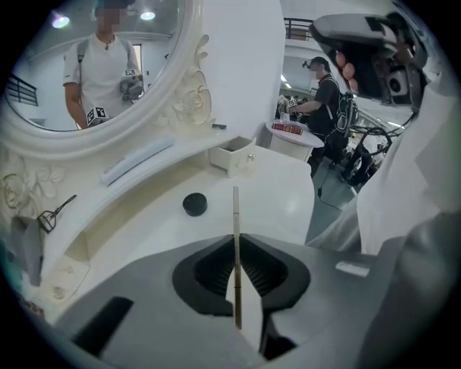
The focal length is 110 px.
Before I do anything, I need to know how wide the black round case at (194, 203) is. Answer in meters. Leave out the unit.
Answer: 0.052
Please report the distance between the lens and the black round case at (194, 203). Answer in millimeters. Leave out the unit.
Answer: 213
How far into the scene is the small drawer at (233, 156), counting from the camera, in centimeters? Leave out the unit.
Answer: 27.4
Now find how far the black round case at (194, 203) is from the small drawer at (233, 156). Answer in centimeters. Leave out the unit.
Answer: 15.0
